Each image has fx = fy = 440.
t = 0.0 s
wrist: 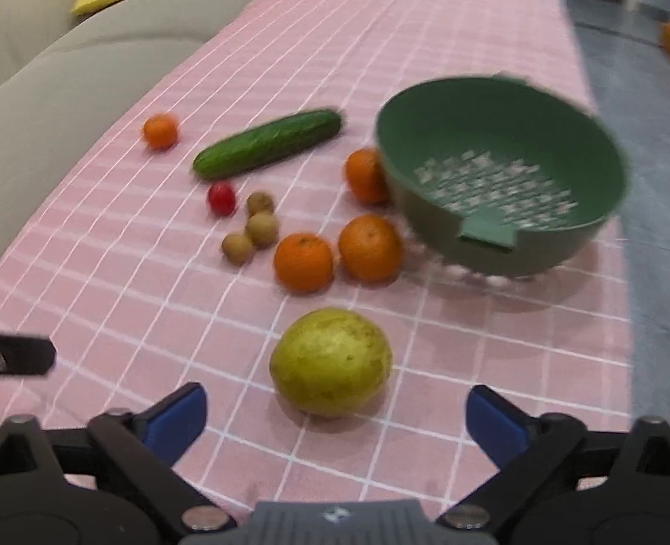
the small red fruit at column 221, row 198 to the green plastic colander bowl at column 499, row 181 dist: 25.6 centimeters
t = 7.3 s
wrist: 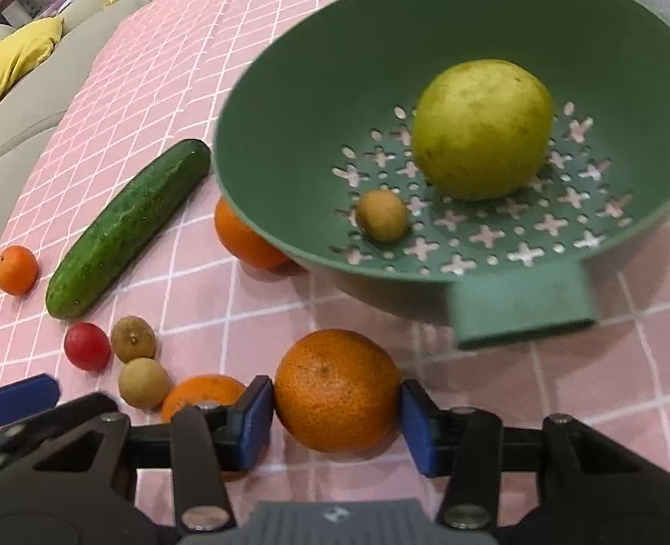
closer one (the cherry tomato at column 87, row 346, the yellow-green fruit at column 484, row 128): the yellow-green fruit
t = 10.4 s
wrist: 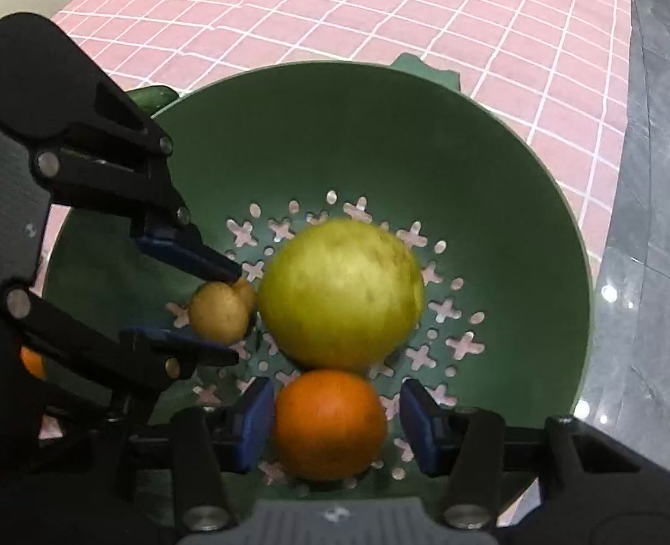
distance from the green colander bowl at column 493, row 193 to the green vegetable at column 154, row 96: 22.2 centimeters
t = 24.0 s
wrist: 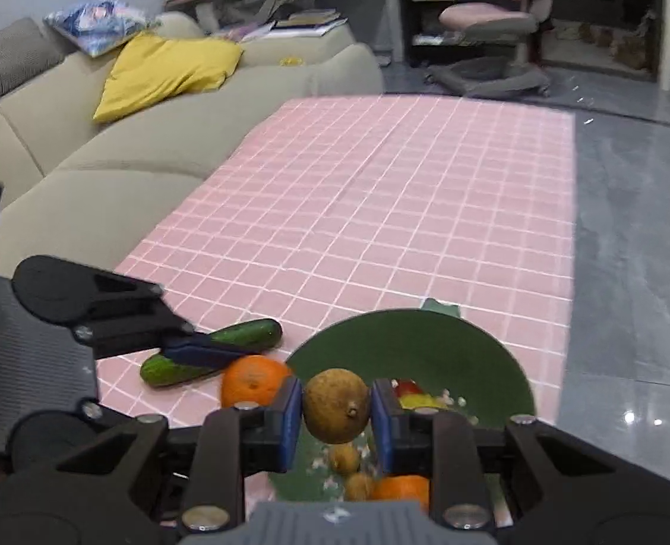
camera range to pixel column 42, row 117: 111.7 centimeters
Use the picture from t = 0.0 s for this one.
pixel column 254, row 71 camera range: 59.3 centimeters
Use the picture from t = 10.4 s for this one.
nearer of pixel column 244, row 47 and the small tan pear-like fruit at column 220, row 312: the small tan pear-like fruit at column 220, row 312
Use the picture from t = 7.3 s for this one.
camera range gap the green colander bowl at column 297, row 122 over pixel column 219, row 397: 5.3 centimeters
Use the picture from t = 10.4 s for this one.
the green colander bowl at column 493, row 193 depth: 18.0 centimeters
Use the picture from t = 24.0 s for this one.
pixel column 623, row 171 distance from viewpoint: 138.0 centimeters
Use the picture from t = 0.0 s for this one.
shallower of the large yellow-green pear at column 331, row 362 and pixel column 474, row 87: the large yellow-green pear at column 331, row 362
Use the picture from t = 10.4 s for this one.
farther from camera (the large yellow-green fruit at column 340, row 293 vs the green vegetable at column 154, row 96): the green vegetable
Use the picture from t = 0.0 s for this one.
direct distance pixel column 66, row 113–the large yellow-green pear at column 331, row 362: 66.2 centimeters
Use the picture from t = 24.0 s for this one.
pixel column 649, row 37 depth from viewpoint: 220.4 centimeters
